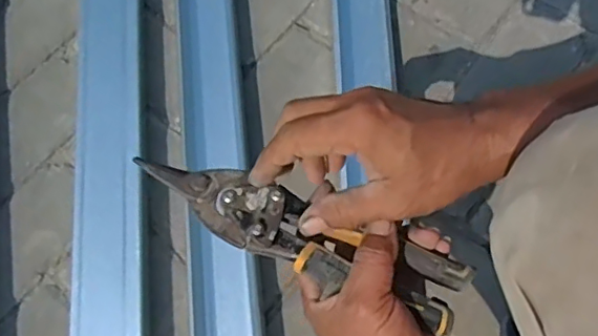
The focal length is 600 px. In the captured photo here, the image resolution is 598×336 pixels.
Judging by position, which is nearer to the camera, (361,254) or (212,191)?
(361,254)

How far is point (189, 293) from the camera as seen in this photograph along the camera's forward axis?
0.644 metres

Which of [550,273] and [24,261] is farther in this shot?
[24,261]

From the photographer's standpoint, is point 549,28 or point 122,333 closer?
point 122,333

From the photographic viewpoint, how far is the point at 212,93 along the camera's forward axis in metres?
0.728

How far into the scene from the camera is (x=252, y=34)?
2.539 ft

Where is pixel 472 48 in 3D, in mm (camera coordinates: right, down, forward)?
(218, -150, 755)

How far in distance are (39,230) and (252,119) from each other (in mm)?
270

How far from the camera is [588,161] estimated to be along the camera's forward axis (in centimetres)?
23.6

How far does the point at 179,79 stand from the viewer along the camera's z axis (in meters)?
0.745

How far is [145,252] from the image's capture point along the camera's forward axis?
625 mm

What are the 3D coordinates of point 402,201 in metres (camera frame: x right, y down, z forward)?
(0.062, 0.020, 0.361)

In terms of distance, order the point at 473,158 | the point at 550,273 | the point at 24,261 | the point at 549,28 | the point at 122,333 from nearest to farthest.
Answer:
the point at 550,273
the point at 473,158
the point at 122,333
the point at 24,261
the point at 549,28

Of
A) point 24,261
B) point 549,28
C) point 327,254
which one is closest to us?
point 327,254

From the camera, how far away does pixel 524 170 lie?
265mm

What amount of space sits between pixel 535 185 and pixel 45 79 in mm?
670

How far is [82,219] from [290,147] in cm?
35.5

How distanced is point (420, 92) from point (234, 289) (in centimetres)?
31.7

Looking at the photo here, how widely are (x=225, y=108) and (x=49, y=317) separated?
29.9cm

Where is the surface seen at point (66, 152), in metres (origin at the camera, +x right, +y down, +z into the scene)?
(-0.276, -0.018, 0.723)

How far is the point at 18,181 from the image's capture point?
71.5 centimetres

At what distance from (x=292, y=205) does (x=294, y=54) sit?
14.87 inches

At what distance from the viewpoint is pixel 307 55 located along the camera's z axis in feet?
2.484
